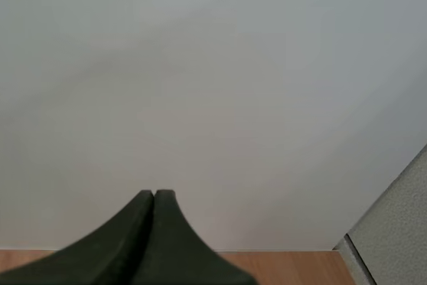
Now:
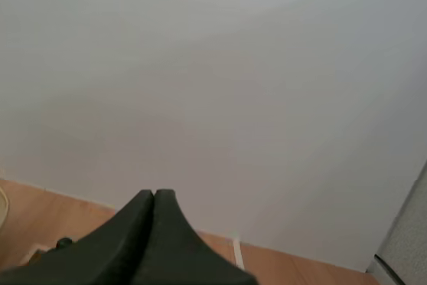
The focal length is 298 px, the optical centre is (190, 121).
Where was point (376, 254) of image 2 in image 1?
[346, 234]
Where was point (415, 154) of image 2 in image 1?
[405, 152]
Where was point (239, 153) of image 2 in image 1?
[183, 182]
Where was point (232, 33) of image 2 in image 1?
[138, 44]
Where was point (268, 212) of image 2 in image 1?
[227, 224]
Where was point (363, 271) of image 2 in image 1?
[329, 250]
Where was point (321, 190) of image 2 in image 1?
[288, 199]
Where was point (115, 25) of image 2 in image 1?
out of view
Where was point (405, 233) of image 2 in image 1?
[378, 225]
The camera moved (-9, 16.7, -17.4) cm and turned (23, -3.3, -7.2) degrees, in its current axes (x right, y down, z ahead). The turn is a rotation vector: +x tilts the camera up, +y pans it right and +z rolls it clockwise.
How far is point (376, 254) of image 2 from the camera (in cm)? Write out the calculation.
Match in image 1: (346, 234)
Lens distortion: small
Corrected for the turn = (346, 234) rotated by (-23, 3.3, 7.2) degrees = (394, 446)
Shift in y = 446 − 254 = 192 px
Pixels from centre = 446 − 121 = 325 px
Depth = (focal length × move down − pixels from centre × move ahead) / shift = (298 × 16.7 − 325 × (-17.4)) / 192 = (4976.6 − (-5655)) / 192 = 10631.6 / 192 = 55.4 cm
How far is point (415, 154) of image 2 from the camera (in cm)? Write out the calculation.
Match in image 1: (405, 152)
Lens distortion: small
Corrected for the turn = (405, 152) rotated by (-23, 3.3, 7.2) degrees = (456, 327)
Shift in y = 327 − 154 = 173 px
Pixels from centre = 327 − 121 = 206 px
Depth = (focal length × move down − pixels from centre × move ahead) / shift = (298 × 16.7 − 206 × (-17.4)) / 173 = (4976.6 − (-3584.4)) / 173 = 8561 / 173 = 49.5 cm
